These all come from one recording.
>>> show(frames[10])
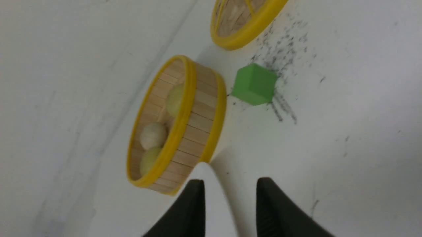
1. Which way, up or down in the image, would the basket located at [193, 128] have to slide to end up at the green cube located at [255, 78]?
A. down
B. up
B
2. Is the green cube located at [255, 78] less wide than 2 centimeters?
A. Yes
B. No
B
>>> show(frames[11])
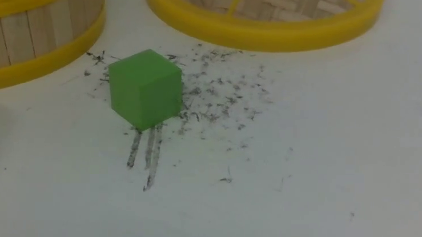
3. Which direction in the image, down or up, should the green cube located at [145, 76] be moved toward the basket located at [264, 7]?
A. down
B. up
B
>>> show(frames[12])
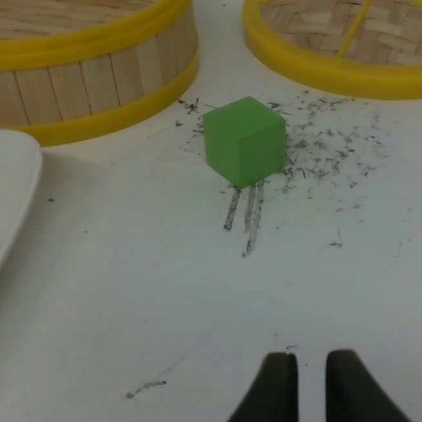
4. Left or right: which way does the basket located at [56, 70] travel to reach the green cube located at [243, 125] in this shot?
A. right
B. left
A
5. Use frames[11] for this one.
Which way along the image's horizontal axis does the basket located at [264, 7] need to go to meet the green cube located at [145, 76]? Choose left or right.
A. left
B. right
A
